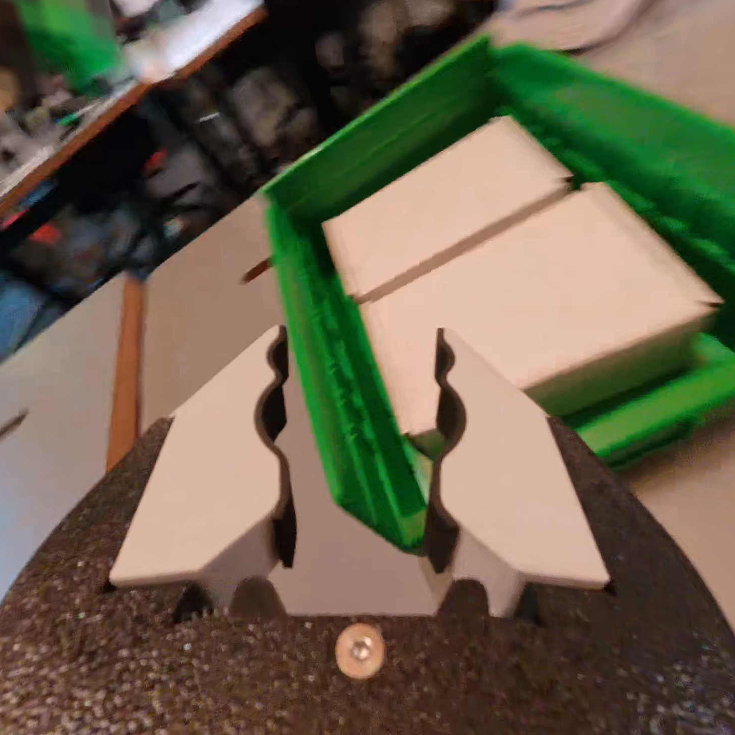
(1) Give me the range from the camera to point x=115, y=475.
Solution: Approximately 7.8 cm
(2) Which has the larger depth value, point x=406, y=386 or point x=481, y=532?
Solution: Point x=406, y=386
(3) What is the Euclidean distance between point x=704, y=541 and point x=406, y=386?
Solution: Approximately 15.6 cm
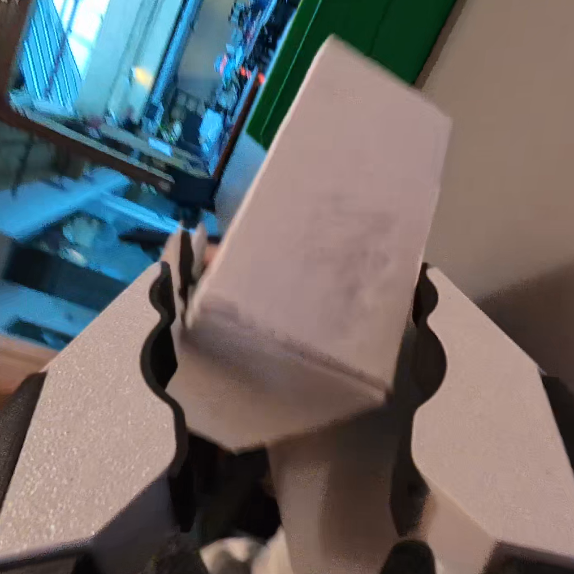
(4) Give me the range from the camera to point x=454, y=13.
Solution: Approximately 37.9 cm
(5) Which has the larger depth value, point x=267, y=57 or point x=505, y=391?
Solution: Point x=267, y=57
(6) What is the Euclidean distance between point x=454, y=13 and point x=385, y=348?
Solution: Approximately 37.3 cm
